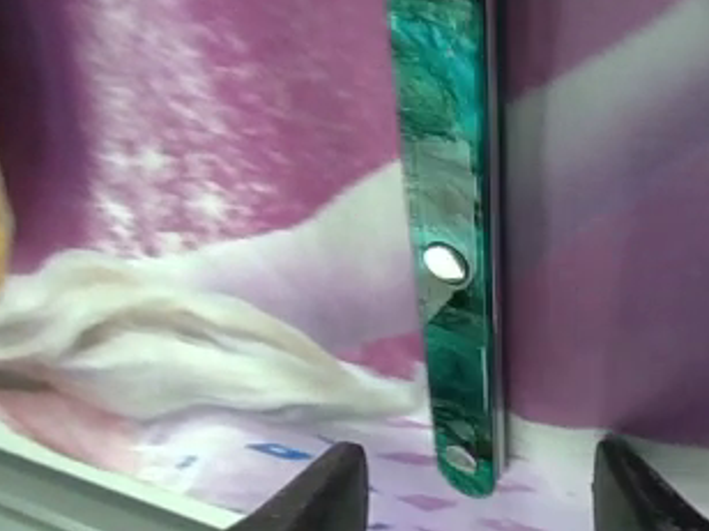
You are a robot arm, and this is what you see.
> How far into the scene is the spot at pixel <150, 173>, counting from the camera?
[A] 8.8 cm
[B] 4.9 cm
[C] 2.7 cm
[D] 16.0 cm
D
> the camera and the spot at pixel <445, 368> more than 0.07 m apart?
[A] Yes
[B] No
A
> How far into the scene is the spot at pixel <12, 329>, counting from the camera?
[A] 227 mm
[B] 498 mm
A
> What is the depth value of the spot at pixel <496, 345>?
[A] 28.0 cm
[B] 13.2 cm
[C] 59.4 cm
B
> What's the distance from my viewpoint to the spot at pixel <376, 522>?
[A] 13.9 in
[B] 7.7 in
B
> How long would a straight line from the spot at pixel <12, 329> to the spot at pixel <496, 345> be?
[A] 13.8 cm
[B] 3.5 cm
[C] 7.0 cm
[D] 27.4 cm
A
